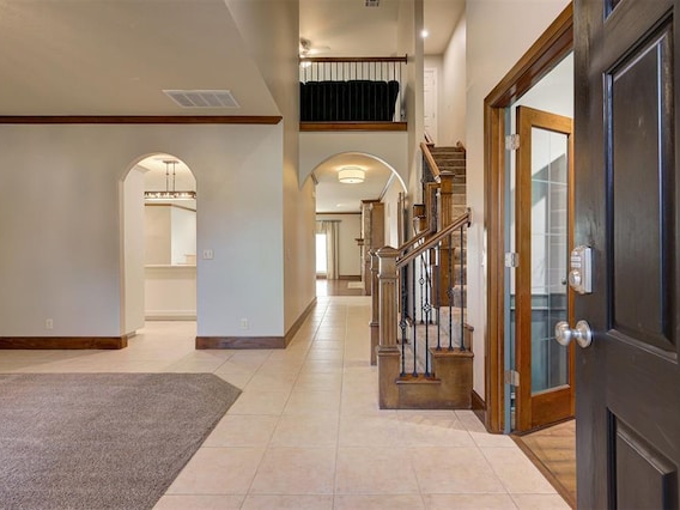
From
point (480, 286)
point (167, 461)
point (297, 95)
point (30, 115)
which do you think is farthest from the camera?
point (297, 95)

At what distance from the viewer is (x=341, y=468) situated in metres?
2.02

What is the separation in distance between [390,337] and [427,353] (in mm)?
350

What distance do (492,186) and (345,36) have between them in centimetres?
668

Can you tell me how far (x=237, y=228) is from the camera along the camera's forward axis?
4503mm

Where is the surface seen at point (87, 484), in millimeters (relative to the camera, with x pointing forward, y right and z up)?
(1926, -1207, -1099)

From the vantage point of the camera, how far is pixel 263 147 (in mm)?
4476

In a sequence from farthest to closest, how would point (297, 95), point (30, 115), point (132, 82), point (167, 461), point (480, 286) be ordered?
1. point (297, 95)
2. point (30, 115)
3. point (132, 82)
4. point (480, 286)
5. point (167, 461)

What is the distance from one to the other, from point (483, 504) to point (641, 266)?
146 cm

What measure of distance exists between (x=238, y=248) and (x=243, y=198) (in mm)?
571

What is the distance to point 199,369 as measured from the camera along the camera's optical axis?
378 centimetres

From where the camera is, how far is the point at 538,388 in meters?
2.52

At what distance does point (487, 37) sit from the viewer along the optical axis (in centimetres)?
243

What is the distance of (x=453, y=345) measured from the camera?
2914 millimetres

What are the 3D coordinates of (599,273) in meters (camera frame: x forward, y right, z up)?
(0.86, 0.57, -0.04)

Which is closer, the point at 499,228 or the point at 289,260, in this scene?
the point at 499,228

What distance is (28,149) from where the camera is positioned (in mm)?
4550

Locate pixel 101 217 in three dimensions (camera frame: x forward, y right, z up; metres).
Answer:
(4.56, -2.71, 0.43)

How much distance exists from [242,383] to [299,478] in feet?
5.04

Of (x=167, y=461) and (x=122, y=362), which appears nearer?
(x=167, y=461)

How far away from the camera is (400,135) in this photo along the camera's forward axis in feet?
18.1

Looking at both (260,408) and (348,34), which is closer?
(260,408)

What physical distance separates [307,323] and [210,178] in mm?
2636
